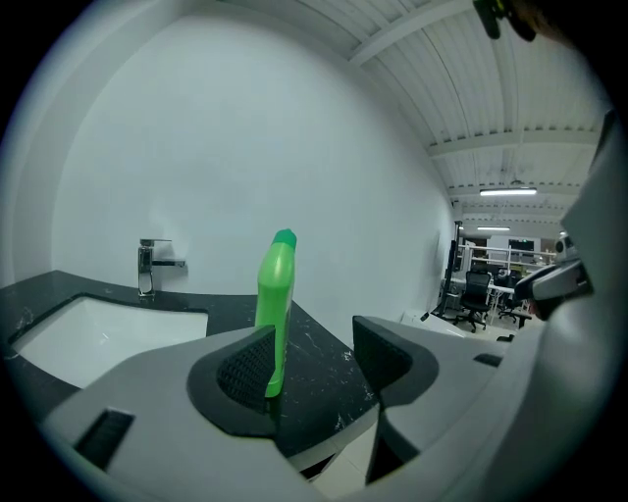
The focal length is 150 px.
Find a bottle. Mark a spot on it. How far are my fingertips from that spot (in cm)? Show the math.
Where the fingertips would meet: at (325, 316), depth ≈ 11.0 cm
Bottle: at (275, 293), depth ≈ 14.8 cm
Ahead = object depth - fingertip depth = 14.8 - 11.0 = 3.8 cm
Right of the fingertips ≈ -5.0 cm
Down from the fingertips ≈ -0.6 cm
Total distance = √(ahead² + right² + down²) = √(3.8² + (-5.0)² + (-0.6)²) = 6.3 cm
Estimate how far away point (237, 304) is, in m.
0.418
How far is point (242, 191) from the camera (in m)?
0.478
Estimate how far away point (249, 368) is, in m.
0.062
